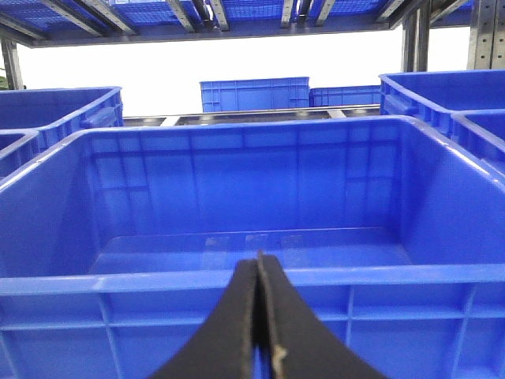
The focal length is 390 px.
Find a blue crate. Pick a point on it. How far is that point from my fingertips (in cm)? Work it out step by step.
Where the fingertips would meet: pixel (260, 287), depth ≈ 11.7 cm
Blue crate: pixel (285, 92), depth ≈ 154.4 cm
Ahead = object depth − fingertip depth = 154.4 − 11.7 = 142.7 cm
Right of the fingertips ≈ 13.7 cm
Down from the fingertips ≈ -38.0 cm
Straight-line distance = √(ahead² + right² + down²) = √(142.7² + 13.7² + (-38.0)²) = 148.3 cm
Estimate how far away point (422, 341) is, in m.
0.232
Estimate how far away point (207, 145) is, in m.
0.506
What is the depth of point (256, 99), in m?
1.549
